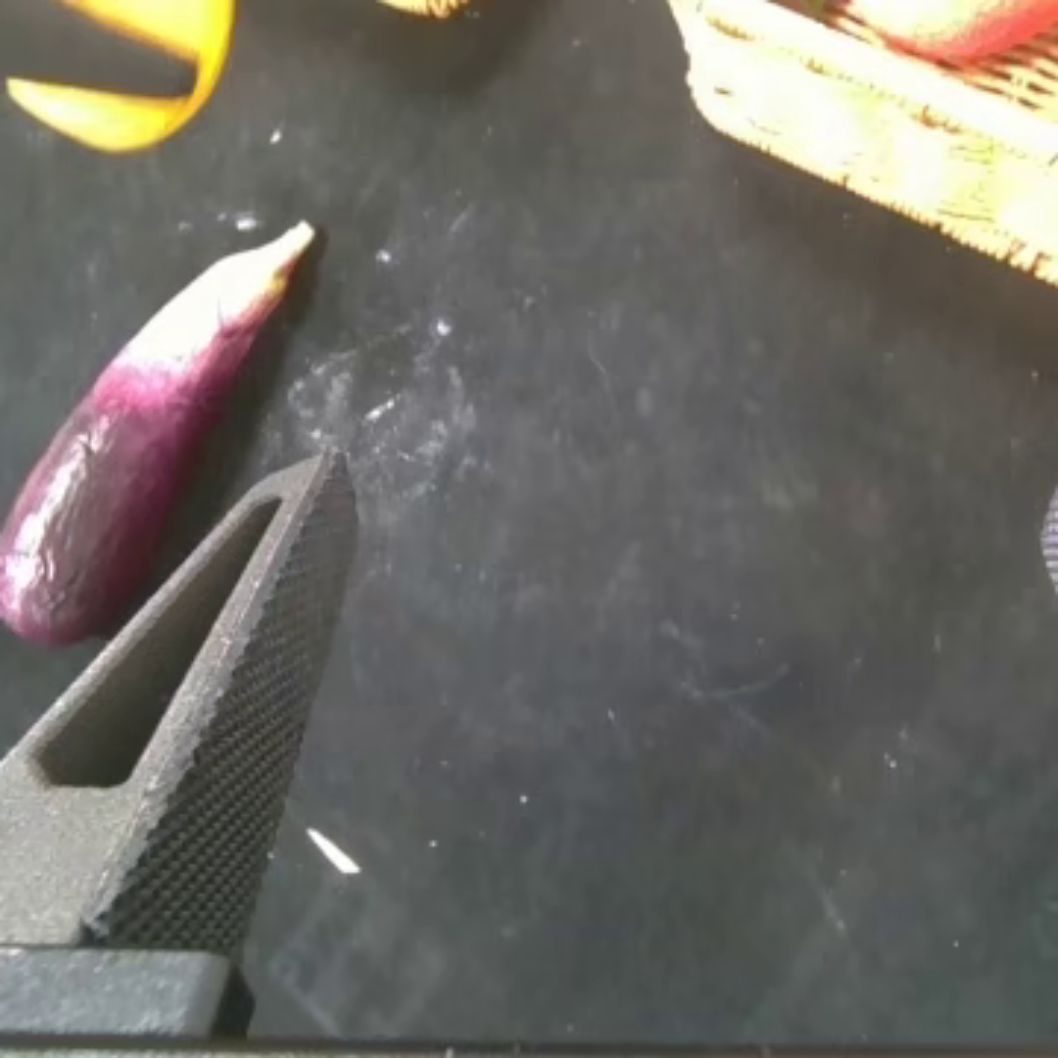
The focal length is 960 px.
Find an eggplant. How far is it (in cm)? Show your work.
Location: (139, 442)
Endpoints: (30, 638), (220, 260)
Span in pixels = sqrt((220 - 30)^2 + (638 - 260)^2) = 423 px
True span ≈ 14.8 cm
Depth = focal length * true span / span in pixels = 960 * 14.8 / 423 = 33.6 cm
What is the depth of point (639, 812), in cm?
28.3
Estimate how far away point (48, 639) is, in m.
0.328
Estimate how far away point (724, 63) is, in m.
0.275
